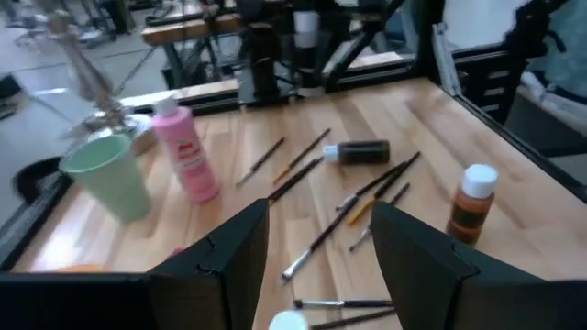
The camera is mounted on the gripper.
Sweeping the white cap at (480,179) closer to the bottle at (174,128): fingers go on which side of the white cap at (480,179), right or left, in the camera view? right
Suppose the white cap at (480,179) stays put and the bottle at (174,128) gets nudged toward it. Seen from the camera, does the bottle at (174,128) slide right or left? right
